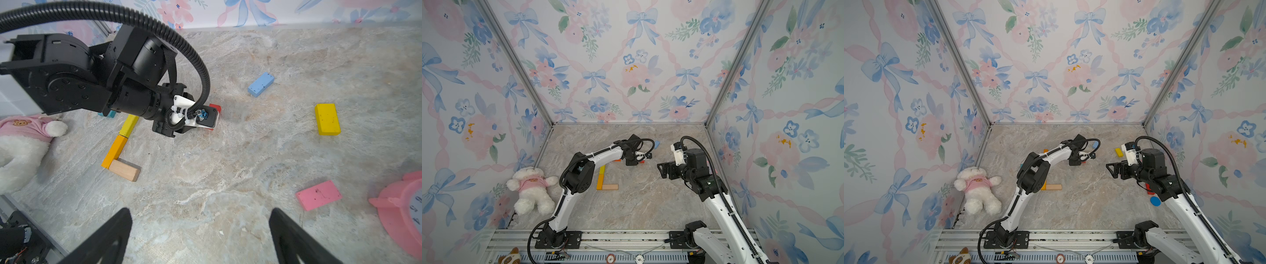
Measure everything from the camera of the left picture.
- distance, fingertips to the pink wooden block located at (318, 195): 26.3 centimeters
- the loose yellow block located at (327, 119) side relative to gripper (left/right): right
- forward distance from the jaw tips along the gripper's axis to the loose yellow block located at (327, 119): 21.6 centimeters
